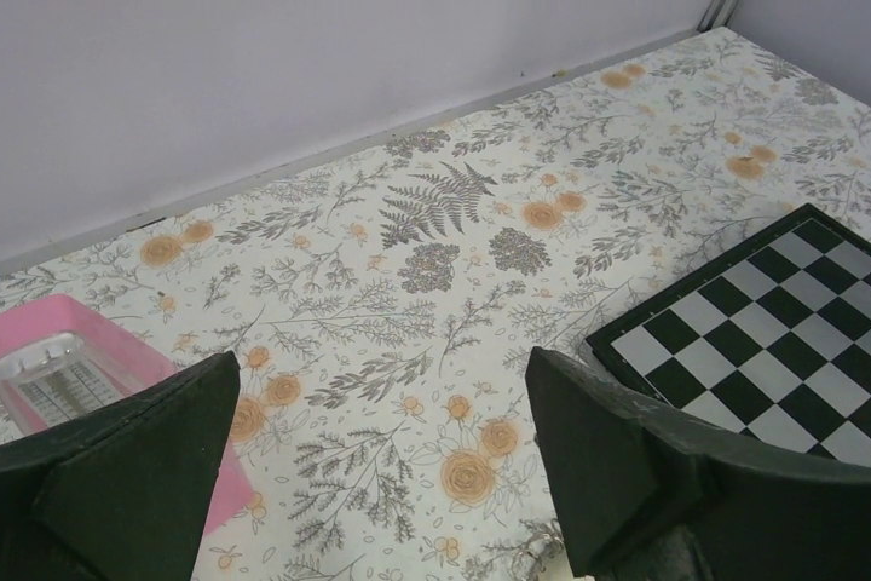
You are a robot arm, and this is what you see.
> can u tell if the pink stand @ (52, 315) is left or right of gripper
Reply in plain English.
From what I can see, left.
> How far forward must the end effector still travel before its fingertips draw even with the pink stand @ (52, 315)? Answer in m. Reply in plain English.
Still 0.060 m.
